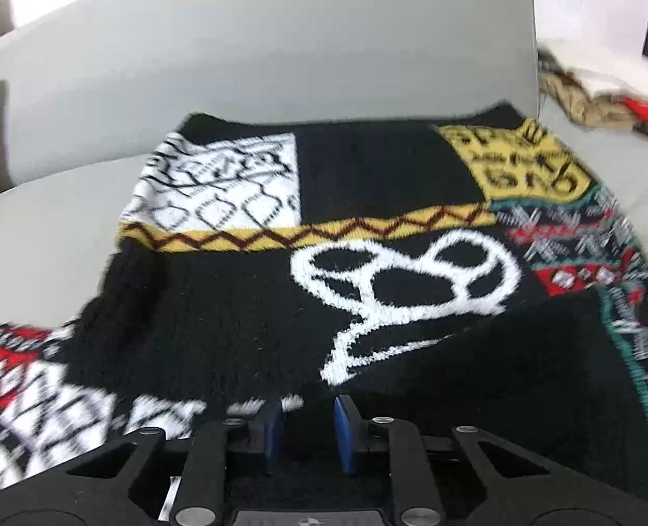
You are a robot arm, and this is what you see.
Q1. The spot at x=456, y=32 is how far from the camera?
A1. Somewhere near 42.0 centimetres.

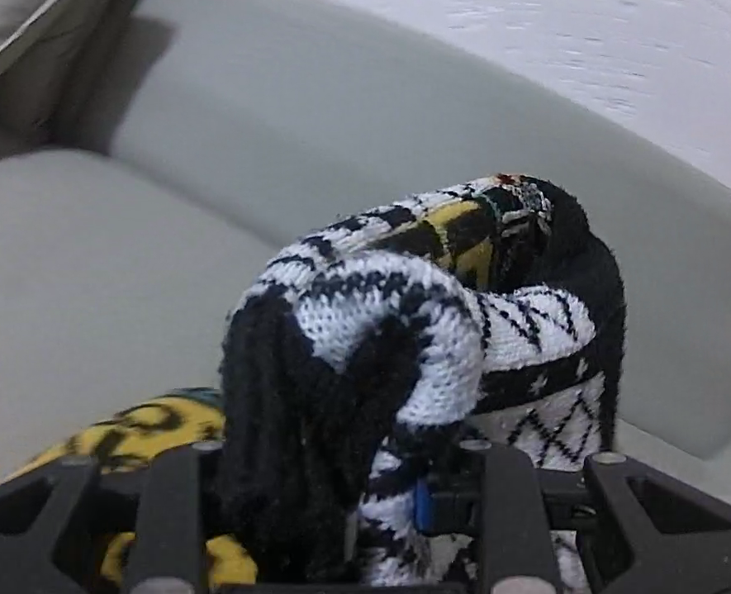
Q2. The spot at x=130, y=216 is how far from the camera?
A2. Somewhere near 59.6 centimetres.

